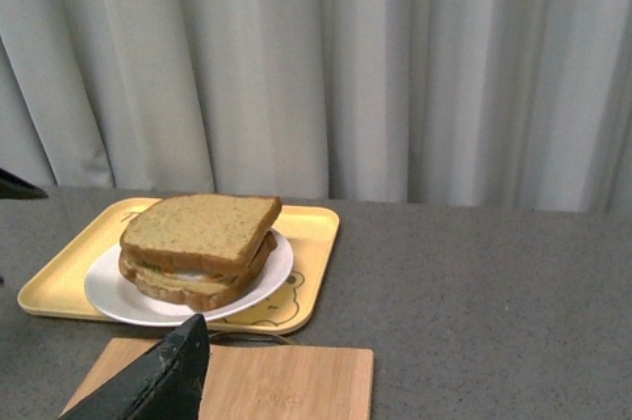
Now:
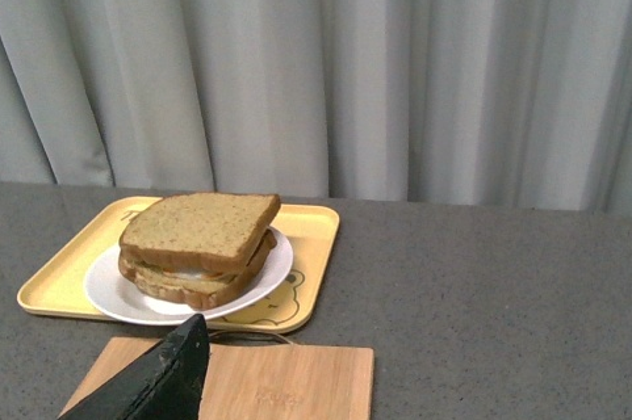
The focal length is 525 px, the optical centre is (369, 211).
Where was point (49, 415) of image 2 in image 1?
[49, 416]
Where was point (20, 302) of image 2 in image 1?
[20, 303]
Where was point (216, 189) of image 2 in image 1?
[216, 191]
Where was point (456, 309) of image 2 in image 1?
[456, 310]
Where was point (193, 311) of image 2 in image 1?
[193, 312]
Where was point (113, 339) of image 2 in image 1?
[113, 340]
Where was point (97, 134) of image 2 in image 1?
[98, 135]
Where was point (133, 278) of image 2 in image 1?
[133, 279]
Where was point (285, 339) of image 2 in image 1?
[285, 340]
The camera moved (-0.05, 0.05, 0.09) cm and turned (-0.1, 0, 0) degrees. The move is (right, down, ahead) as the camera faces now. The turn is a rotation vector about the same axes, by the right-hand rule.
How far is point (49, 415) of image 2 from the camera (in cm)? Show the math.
Match in image 1: (49, 416)
Lens distortion: small
Corrected for the turn = (49, 416) rotated by (0.1, 0, 0) degrees = (49, 415)
Disparity in x = 49 - 49 = 0 px, too small to triangulate
Depth by eye: about 42.1 cm
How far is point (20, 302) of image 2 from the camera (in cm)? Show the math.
Match in image 1: (20, 303)
Lens distortion: small
Corrected for the turn = (20, 303) rotated by (0.1, 0, 0) degrees = (20, 302)
Disparity in x = 20 - 20 = 0 px, too small to triangulate
Depth by eye: about 52.7 cm
